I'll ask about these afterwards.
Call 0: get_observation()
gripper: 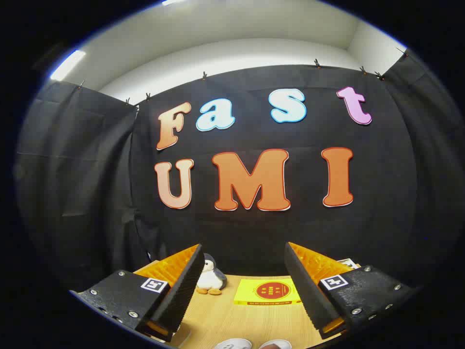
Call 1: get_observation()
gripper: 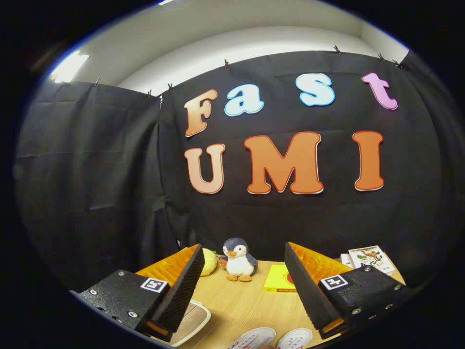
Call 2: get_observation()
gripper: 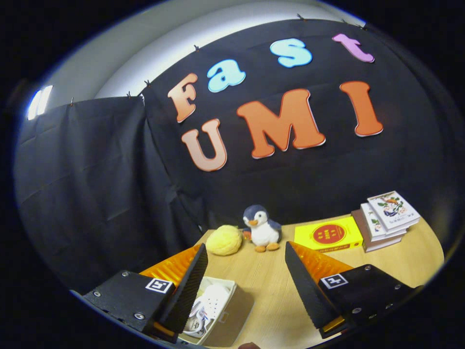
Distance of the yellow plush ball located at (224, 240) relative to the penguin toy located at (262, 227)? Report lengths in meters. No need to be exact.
0.17
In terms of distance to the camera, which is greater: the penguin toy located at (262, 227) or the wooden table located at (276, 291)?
penguin toy
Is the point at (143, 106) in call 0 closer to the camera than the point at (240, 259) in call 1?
No.
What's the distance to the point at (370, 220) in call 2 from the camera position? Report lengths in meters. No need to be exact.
0.41
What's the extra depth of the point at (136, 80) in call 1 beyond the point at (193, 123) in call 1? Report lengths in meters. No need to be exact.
0.24
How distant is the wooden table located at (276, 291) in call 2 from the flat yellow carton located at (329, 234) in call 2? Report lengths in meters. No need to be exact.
0.32
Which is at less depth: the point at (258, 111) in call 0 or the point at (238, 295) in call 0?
point at (238, 295) in call 0
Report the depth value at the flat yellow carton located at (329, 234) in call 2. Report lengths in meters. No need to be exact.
0.49
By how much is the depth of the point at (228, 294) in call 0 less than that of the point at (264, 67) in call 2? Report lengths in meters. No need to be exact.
0.16
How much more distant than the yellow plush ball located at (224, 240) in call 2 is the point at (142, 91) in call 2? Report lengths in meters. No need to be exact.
0.50
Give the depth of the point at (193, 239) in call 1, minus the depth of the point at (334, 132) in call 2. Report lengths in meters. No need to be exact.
0.49
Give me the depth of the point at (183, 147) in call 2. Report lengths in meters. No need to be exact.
1.04
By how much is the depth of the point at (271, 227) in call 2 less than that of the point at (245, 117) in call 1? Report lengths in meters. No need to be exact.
0.23
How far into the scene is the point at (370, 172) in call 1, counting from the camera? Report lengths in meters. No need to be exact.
0.52
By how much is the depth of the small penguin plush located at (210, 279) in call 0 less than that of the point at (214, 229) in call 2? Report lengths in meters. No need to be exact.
0.66
